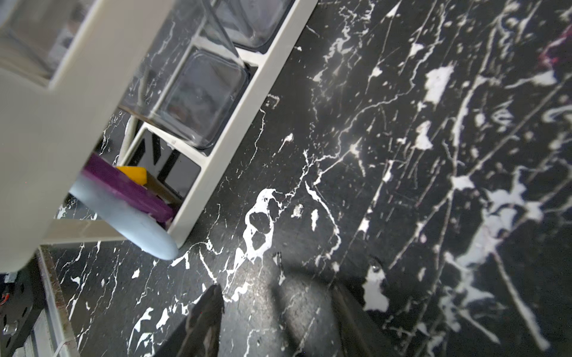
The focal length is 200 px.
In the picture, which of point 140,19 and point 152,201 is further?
point 152,201

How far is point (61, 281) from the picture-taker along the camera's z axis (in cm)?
22.2

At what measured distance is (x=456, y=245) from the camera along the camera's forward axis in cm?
8.3

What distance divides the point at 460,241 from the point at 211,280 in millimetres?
135

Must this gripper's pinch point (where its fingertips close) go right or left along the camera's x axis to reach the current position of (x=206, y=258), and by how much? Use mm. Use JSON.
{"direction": "left", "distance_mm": 49}

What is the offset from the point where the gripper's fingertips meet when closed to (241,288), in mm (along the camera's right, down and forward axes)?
(-22, 11, 27)

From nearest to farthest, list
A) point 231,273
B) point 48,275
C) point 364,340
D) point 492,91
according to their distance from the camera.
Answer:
1. point 364,340
2. point 492,91
3. point 231,273
4. point 48,275

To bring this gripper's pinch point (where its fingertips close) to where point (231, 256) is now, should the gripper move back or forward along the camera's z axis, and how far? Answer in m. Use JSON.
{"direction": "forward", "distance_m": 0.035}

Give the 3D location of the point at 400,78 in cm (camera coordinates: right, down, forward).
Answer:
(6.9, -5.3, 11.1)

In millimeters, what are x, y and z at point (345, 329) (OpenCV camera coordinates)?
(27, 56, 80)

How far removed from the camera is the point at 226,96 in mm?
145

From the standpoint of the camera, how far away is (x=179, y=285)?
144 millimetres

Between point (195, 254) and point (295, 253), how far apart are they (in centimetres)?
7.7

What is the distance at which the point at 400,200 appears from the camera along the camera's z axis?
0.10m

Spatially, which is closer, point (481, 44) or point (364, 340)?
point (364, 340)

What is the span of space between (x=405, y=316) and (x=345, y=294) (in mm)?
27

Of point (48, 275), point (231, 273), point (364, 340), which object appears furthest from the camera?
point (48, 275)

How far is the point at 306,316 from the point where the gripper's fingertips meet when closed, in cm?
2.1

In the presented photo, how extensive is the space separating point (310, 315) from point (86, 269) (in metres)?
0.24

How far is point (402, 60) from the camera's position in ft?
0.37

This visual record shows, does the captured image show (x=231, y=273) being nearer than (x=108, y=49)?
No

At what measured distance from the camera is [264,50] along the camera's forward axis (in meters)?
0.15

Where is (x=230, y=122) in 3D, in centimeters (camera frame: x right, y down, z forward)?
(-3.2, -3.7, 14.0)

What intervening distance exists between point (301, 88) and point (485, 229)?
11.8 centimetres

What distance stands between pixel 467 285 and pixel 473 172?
0.144ft

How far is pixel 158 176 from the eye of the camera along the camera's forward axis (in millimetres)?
178

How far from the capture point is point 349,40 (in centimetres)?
13.2
